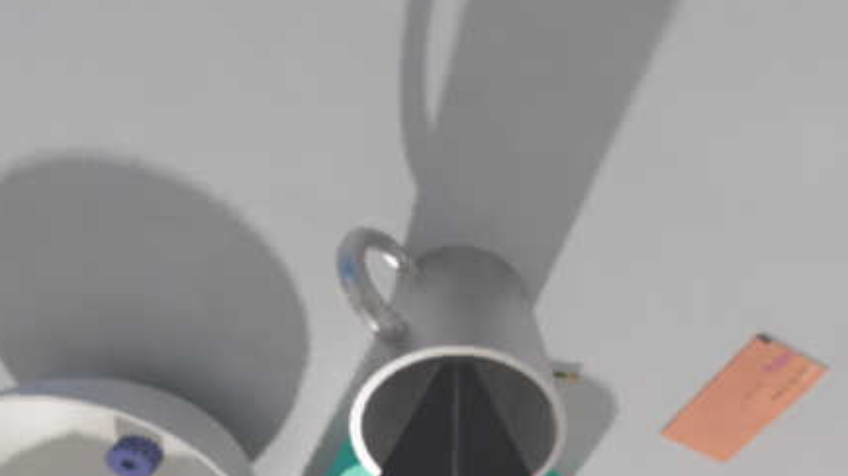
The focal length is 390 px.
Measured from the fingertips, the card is two hundred nineteen millimetres away.
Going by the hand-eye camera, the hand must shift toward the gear down.
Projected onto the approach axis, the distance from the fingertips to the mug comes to twenty-nine millimetres.
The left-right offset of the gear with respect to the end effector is one hundred ninety-nine millimetres to the left.
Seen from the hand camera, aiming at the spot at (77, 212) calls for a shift up.
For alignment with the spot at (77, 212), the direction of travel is left.
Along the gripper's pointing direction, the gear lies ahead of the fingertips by eighty-two millimetres.
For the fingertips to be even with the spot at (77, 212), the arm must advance ninety-seven millimetres.
